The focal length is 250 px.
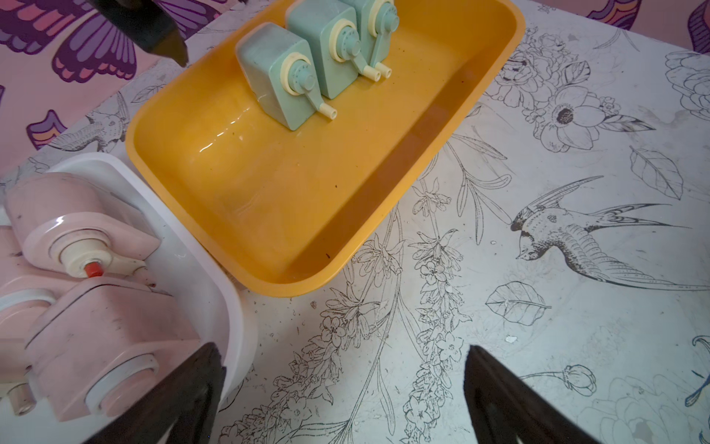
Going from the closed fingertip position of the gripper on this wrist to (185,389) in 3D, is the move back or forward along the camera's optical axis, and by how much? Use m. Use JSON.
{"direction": "back", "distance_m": 0.020}

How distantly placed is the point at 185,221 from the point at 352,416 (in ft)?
0.607

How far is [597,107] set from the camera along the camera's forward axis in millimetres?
273

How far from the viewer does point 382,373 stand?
19.7cm

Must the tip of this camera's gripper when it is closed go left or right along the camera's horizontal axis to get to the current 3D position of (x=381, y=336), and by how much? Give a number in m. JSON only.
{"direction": "right", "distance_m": 0.032}

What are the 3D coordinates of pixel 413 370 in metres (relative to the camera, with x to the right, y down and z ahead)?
(0.055, 0.113, 0.195)

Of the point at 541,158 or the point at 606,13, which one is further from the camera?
the point at 606,13

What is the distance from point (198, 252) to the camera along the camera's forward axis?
17.2 cm

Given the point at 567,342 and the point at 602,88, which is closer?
the point at 567,342

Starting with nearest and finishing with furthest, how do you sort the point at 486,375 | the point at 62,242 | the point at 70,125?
the point at 486,375
the point at 62,242
the point at 70,125

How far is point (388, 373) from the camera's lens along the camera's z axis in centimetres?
19.6

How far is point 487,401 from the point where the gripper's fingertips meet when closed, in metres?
0.050

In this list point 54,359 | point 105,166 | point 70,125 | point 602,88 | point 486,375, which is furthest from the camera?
point 70,125

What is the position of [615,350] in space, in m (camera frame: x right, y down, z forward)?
(0.207, 0.095, 0.188)

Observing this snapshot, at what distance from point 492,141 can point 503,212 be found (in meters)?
0.079

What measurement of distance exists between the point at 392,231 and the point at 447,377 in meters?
0.119

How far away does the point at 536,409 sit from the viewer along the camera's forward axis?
0.064 metres

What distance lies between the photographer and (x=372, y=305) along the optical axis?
21.6cm

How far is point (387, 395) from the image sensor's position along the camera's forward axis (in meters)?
0.191

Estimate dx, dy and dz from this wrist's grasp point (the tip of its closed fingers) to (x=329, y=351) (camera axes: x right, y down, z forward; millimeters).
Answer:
(-12, 54, 110)

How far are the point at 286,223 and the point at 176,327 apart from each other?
4.64 inches

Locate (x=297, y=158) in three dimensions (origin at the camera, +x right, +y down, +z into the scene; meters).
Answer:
(-0.050, -0.062, 0.277)

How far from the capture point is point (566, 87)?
286 millimetres

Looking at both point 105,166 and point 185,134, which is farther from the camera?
point 185,134

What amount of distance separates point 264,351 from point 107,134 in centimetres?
32.9

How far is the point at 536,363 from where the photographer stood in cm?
19.0

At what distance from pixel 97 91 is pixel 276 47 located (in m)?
0.327
